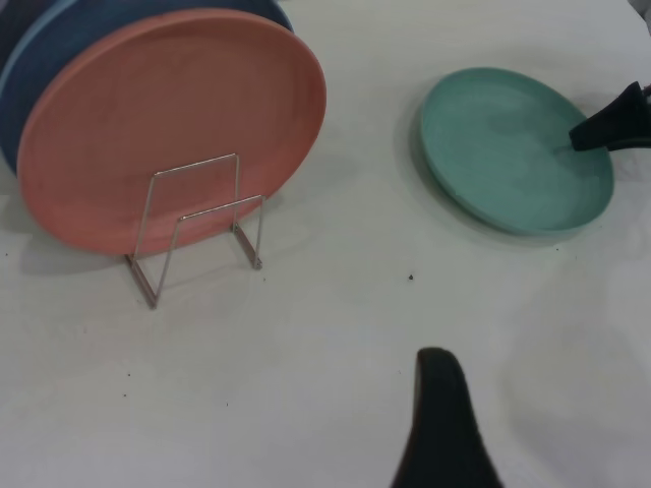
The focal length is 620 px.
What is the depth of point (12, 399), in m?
0.388
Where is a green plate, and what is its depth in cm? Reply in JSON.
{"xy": [495, 126], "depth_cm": 61.4}
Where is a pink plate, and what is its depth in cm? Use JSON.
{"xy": [186, 86], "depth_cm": 37.7}
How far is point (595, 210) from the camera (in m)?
0.573
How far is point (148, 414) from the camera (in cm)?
40.4
